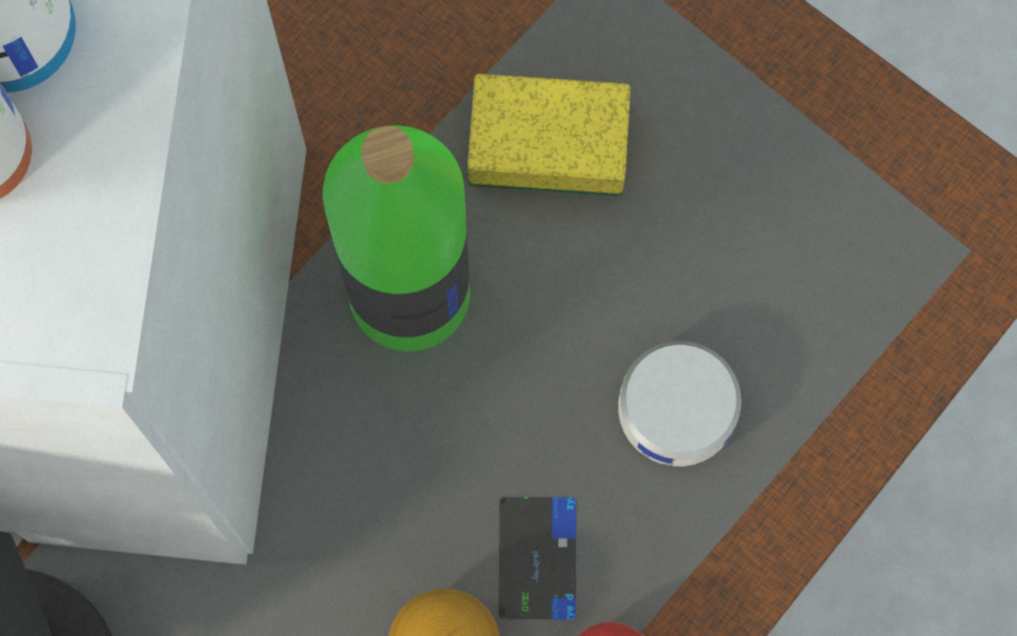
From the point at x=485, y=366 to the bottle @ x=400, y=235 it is 0.8 feet.
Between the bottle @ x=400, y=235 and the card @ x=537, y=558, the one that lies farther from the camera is the card.
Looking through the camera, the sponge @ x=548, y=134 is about 5.1 feet away.
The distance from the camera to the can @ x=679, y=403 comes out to 4.9 feet.
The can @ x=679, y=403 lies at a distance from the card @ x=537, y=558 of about 0.5 feet.
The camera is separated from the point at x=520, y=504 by 5.0 feet.
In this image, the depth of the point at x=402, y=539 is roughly 5.0 feet.
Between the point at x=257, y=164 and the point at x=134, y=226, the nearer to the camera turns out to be the point at x=134, y=226.
